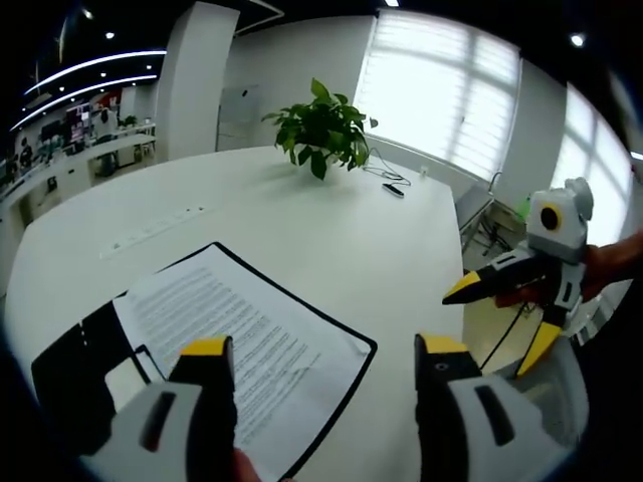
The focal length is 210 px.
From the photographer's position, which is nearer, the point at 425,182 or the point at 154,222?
the point at 154,222

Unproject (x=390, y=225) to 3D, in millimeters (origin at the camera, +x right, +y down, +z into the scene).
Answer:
(183, -42, 565)

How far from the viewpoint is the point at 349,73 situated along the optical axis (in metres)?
1.849

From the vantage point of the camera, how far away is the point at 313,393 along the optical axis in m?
0.171

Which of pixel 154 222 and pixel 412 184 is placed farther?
pixel 412 184

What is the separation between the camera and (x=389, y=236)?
0.506 meters

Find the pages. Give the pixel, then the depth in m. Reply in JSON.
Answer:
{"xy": [241, 336], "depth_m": 0.211}

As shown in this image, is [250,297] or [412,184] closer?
[250,297]

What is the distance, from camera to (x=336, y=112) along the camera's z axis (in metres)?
0.686

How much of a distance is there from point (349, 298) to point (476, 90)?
8.033 ft

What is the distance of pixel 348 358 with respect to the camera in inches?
8.33

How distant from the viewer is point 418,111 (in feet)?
5.770

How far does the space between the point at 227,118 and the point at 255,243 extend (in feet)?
10.988

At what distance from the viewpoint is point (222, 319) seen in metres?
0.223

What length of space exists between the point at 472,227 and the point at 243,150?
2.063 metres

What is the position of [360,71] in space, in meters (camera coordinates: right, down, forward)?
(0.403, -1.888, 1.785)

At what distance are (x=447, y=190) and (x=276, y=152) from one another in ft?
3.951

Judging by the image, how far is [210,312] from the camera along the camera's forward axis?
22.6 cm
